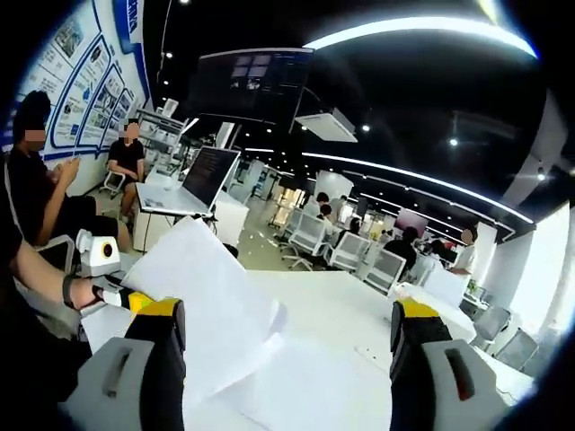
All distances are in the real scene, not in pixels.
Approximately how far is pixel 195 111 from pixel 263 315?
0.86 meters

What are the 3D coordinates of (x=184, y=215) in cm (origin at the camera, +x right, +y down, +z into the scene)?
(-33.7, -0.7, 55.3)

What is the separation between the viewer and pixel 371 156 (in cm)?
412.3

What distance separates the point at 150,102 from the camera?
3531 millimetres

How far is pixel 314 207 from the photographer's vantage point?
3.34 m

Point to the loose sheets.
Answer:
(314, 386)

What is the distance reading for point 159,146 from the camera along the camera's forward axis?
3576 millimetres

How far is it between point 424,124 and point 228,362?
337.5cm

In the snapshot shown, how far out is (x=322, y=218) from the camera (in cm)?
306.4

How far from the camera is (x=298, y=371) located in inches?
11.19

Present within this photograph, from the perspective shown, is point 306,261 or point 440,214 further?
point 440,214

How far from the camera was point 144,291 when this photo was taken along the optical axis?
0.653 ft

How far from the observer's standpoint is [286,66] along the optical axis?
51.9 cm

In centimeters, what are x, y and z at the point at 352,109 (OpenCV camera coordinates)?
(110.5, -184.9, 272.7)

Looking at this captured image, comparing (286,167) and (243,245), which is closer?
(243,245)

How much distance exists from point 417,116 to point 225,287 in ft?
10.44

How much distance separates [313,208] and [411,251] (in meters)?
1.83
